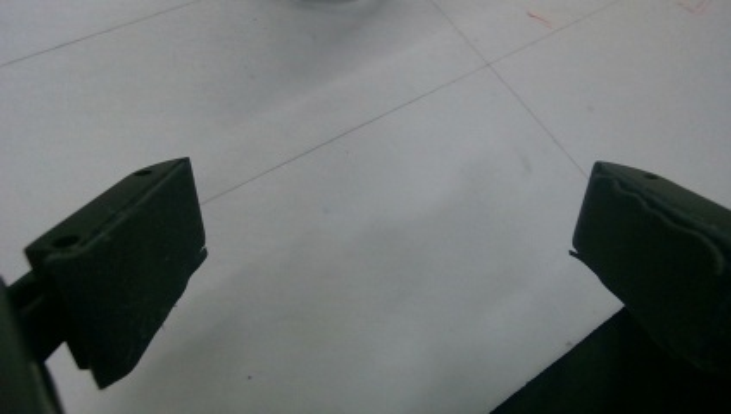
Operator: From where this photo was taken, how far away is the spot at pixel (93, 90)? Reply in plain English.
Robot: By my estimate, the spot at pixel (93, 90) is 0.148 meters from the camera.
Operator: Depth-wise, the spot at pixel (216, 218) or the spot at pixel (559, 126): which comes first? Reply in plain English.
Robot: Of the spot at pixel (559, 126) and the spot at pixel (216, 218), the one nearer the lens is the spot at pixel (216, 218).
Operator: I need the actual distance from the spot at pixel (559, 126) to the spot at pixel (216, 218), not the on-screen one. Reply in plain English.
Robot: The 3D distance between the spot at pixel (559, 126) and the spot at pixel (216, 218) comes to 0.142 meters.
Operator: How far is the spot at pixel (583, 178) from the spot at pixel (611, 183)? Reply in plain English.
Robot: A straight line from the spot at pixel (583, 178) to the spot at pixel (611, 183) would be 0.089 meters long.
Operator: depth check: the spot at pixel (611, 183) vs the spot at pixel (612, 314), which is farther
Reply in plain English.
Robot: Checking the spot at pixel (611, 183) against the spot at pixel (612, 314), the farther from the camera turns out to be the spot at pixel (612, 314).
